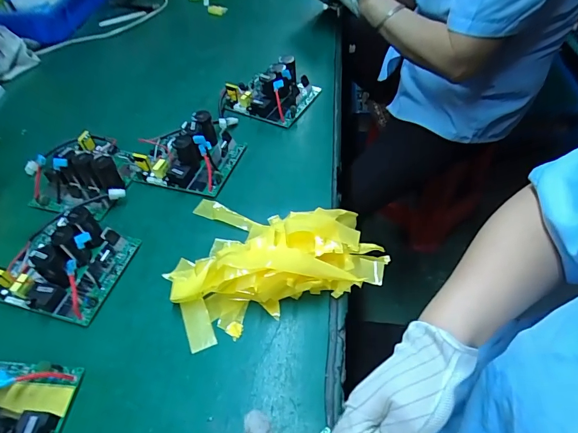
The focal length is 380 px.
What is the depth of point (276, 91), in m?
0.62
